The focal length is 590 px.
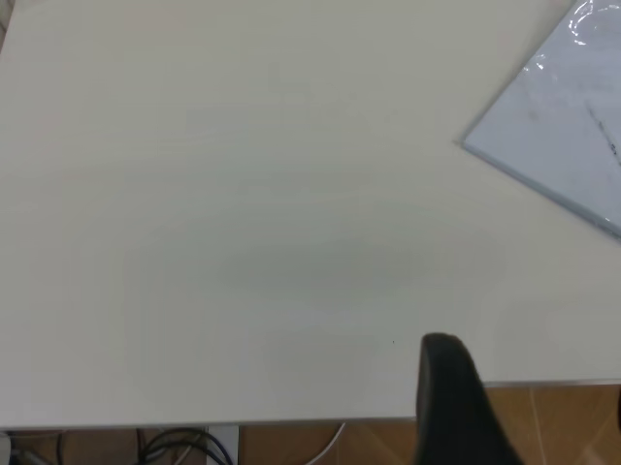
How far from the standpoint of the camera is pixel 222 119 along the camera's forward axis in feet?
1.85

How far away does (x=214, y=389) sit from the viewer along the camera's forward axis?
0.46 m

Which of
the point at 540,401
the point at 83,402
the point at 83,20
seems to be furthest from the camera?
the point at 540,401

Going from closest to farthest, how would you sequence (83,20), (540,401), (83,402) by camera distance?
(83,402) < (83,20) < (540,401)

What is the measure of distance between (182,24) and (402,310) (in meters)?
0.37

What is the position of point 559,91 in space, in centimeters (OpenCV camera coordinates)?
(22.4, -13.8, 55.6)

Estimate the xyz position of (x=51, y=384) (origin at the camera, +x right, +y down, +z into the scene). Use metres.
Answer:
(-0.204, 0.112, 0.462)

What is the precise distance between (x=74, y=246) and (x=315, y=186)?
8.43 inches

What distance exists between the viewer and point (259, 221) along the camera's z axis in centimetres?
51.8

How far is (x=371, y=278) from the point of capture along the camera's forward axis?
1.617 ft

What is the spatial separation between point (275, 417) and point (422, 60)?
1.206 ft

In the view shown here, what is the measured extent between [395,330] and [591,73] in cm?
31.3

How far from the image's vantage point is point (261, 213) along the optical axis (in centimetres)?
52.1

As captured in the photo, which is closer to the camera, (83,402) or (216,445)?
(83,402)

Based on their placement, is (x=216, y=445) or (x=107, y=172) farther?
(x=216, y=445)

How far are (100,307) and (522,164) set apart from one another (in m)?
0.38

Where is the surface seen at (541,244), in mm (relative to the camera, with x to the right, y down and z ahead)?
(189, 4, 502)

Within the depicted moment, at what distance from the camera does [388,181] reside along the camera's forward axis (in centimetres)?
53.2

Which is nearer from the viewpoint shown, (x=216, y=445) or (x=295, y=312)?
(x=295, y=312)

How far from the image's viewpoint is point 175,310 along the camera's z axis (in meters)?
0.48

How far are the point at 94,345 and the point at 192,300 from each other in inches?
3.24

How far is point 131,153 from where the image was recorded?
1.806ft

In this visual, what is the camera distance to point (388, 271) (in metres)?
0.50
